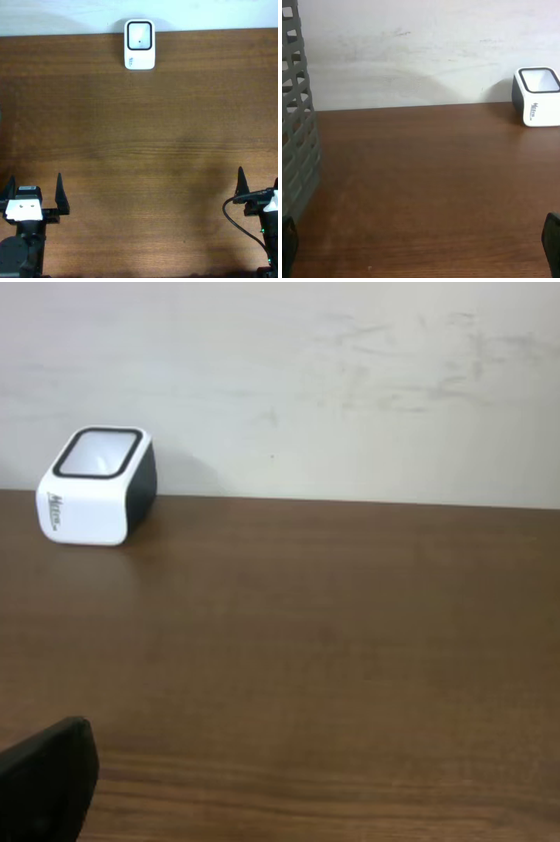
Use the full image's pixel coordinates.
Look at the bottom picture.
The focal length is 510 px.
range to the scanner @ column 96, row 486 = 49.0 centimetres
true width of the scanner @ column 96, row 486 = 11.9 centimetres
